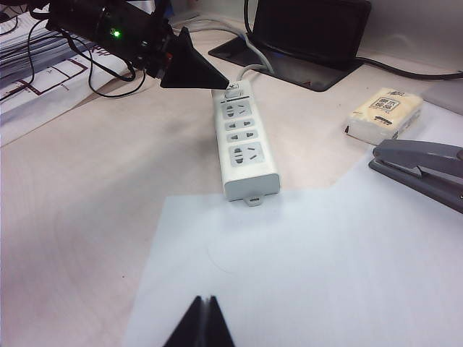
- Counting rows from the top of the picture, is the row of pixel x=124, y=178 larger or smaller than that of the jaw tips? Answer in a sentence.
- The row number is smaller for pixel x=124, y=178.
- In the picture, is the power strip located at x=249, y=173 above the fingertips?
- Yes.
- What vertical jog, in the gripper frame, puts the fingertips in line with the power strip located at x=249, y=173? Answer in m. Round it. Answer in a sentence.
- The up/down offset of the power strip located at x=249, y=173 from the tool axis, in the gripper's own frame, is 0.08 meters down.
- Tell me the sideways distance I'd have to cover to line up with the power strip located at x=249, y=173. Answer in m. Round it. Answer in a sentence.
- Relative to the jaws, the side-to-side position of the power strip located at x=249, y=173 is 0.02 meters to the right.
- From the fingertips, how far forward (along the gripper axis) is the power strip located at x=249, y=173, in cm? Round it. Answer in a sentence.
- The along-axis distance from the fingertips to the power strip located at x=249, y=173 works out to 21 centimeters.
